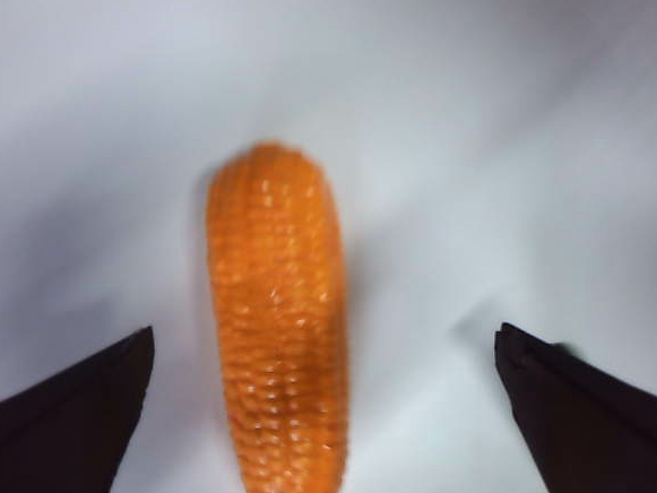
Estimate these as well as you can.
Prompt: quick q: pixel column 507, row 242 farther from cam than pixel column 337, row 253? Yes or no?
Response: yes

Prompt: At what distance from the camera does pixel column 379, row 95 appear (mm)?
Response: 237 millimetres

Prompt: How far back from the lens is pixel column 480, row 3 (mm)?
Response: 241 millimetres

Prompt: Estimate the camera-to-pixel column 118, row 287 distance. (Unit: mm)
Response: 213 millimetres

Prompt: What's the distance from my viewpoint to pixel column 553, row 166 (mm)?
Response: 237 millimetres

